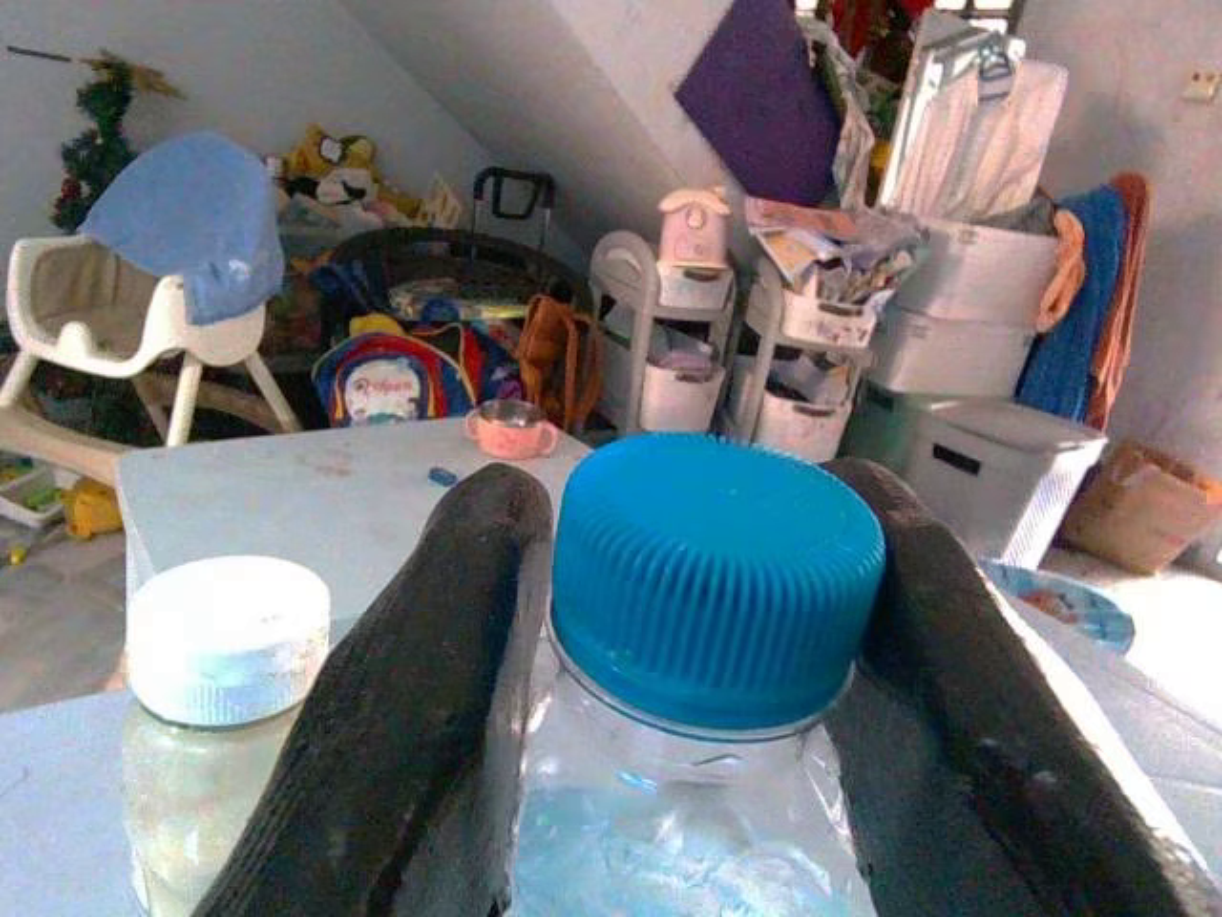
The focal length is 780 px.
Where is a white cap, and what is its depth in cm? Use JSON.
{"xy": [226, 631], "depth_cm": 15.3}
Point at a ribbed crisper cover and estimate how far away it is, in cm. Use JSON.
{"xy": [718, 572], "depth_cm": 6.4}
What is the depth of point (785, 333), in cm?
153.1
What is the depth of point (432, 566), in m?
0.069
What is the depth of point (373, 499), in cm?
104.2
